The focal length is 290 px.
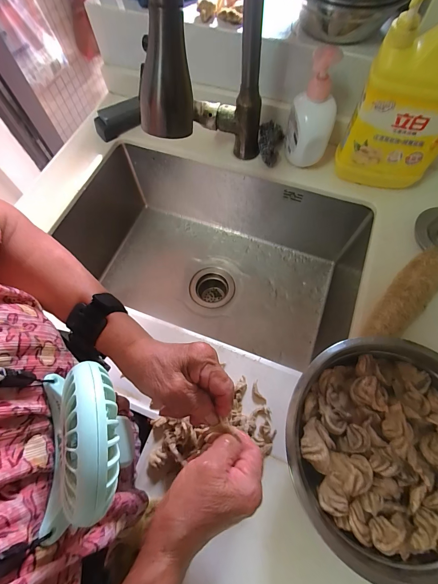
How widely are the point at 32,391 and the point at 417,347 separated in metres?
0.388

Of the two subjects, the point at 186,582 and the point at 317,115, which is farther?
the point at 317,115

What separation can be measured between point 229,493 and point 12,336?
194 mm

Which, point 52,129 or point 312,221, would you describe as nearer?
point 312,221

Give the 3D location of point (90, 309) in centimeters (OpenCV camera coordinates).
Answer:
(-12.3, 1.7, 27.3)

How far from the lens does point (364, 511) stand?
29.7 centimetres

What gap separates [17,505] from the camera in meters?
0.158

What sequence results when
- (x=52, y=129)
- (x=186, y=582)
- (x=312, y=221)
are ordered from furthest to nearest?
(x=52, y=129) → (x=312, y=221) → (x=186, y=582)

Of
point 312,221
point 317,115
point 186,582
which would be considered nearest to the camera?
point 186,582

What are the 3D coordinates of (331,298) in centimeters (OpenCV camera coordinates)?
(27.0, 1.5, 68.4)

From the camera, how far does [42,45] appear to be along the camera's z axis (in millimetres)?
1174

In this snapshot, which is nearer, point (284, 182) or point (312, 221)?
point (284, 182)

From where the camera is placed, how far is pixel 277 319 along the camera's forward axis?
64.8cm

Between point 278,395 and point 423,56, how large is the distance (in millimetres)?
458

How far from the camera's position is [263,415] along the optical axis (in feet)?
1.226

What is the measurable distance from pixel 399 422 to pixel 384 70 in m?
0.434

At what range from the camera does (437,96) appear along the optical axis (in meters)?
0.367

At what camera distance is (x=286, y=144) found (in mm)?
522

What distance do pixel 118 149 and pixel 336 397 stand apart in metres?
0.627

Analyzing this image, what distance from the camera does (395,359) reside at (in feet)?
1.157

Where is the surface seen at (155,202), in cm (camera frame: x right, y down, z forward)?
(-16.9, -23.8, 76.2)

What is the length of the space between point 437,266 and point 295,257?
1.086ft

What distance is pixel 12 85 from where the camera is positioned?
3.704 ft
